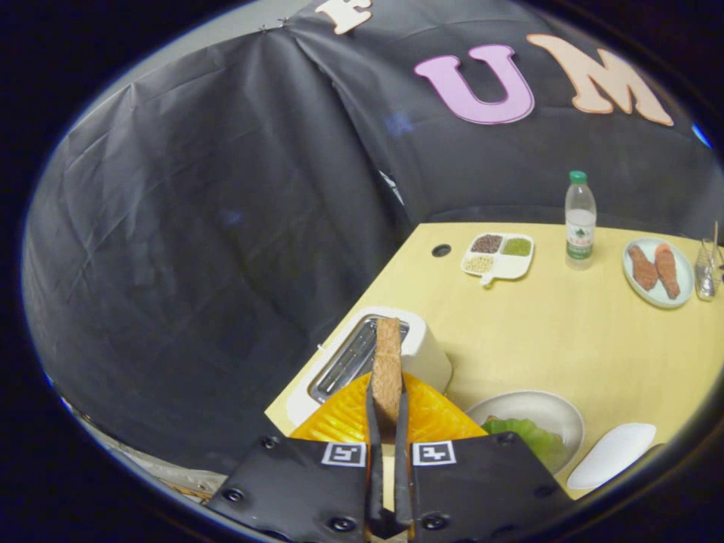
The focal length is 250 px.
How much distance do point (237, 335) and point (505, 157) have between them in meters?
0.99

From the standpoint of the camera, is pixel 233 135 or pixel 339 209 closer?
pixel 233 135

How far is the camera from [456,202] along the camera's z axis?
2.448 feet

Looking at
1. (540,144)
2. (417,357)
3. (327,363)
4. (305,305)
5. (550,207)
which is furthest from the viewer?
(305,305)

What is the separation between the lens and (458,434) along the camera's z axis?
0.07 meters

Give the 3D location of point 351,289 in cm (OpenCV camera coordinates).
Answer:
(-3.8, 7.6, 88.9)

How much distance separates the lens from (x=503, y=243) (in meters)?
0.52

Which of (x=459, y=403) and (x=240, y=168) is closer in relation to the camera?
(x=459, y=403)

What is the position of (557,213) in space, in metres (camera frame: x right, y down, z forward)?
(0.562, -0.208, 0.537)

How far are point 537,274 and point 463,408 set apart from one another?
1.100 feet

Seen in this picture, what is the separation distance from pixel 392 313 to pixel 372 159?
0.69 meters

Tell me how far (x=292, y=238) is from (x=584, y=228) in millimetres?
756

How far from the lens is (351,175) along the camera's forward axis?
769 mm

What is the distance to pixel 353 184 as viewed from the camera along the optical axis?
0.78 metres

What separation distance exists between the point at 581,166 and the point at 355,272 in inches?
32.54

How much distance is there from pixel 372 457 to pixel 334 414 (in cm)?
3.3

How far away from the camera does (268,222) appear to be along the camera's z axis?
697 mm

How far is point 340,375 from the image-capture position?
272mm

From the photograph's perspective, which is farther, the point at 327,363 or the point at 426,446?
the point at 327,363

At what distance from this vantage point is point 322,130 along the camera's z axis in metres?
0.68

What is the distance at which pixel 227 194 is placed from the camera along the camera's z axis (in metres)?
0.61

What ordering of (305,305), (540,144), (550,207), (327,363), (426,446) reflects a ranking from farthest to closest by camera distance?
(305,305) → (550,207) → (540,144) → (327,363) → (426,446)

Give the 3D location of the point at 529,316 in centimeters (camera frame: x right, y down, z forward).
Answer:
(29.1, 8.9, 35.5)
